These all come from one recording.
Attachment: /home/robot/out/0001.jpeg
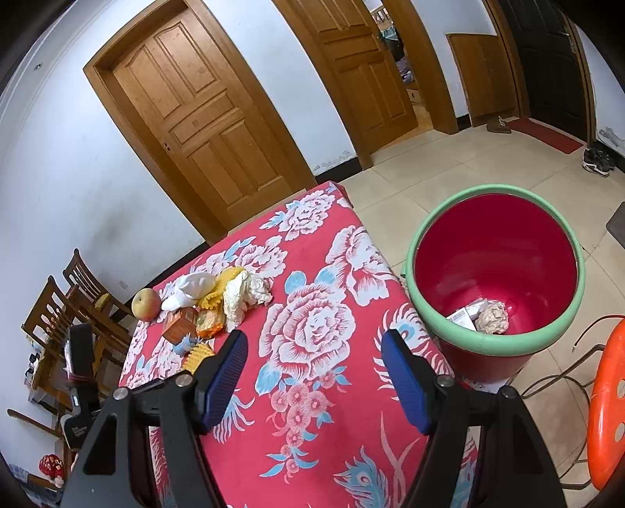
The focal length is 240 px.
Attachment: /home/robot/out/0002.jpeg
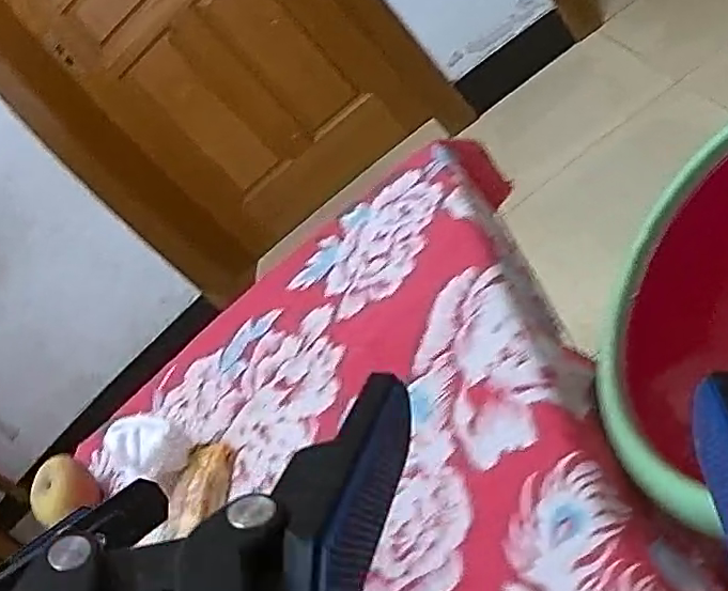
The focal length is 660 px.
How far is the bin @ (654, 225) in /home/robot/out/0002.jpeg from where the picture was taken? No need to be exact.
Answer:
34 centimeters
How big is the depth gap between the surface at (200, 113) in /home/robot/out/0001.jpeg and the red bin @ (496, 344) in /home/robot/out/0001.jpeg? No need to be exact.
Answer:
118 centimeters
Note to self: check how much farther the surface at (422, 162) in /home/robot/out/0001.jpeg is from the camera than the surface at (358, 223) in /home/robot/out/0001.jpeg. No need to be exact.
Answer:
107 centimeters
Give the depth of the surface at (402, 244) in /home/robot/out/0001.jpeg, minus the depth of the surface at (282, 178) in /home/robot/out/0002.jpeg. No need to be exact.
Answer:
-101 centimeters
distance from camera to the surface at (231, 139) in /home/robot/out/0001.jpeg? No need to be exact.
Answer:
152 centimeters
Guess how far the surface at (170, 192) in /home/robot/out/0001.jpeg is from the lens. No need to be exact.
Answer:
146 centimeters
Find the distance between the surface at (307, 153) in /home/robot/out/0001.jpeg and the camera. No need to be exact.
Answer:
152 centimeters
